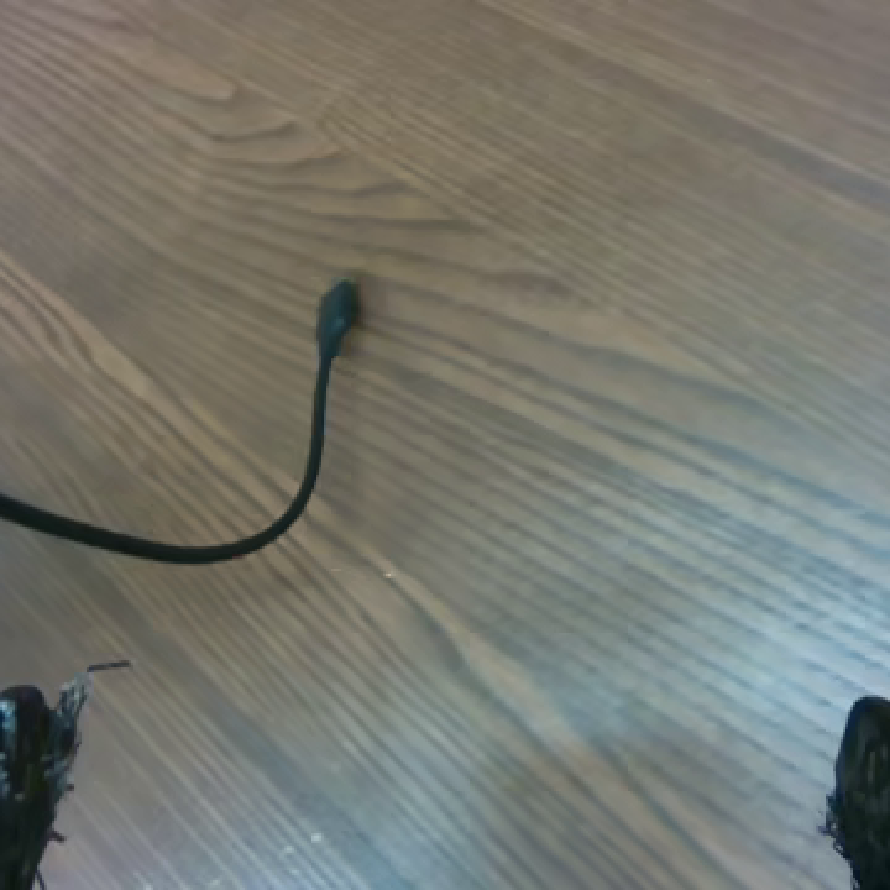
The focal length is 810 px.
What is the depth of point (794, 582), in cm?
25.2
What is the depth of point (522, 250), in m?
0.31
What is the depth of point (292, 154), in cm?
34.4
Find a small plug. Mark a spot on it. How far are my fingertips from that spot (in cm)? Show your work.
Where the fingertips would meet: pixel (461, 735), depth ~ 9.5 cm
Small plug: pixel (339, 305), depth ~ 31.4 cm
Forward = object depth - fingertip depth = 31.4 - 9.5 = 21.9 cm
Right of the fingertips ~ -4.8 cm
Down from the fingertips ~ -8.8 cm
Straight-line distance = sqrt(forward**2 + right**2 + down**2) = sqrt(21.9**2 + (-4.8)**2 + (-8.8)**2) = 24.1 cm
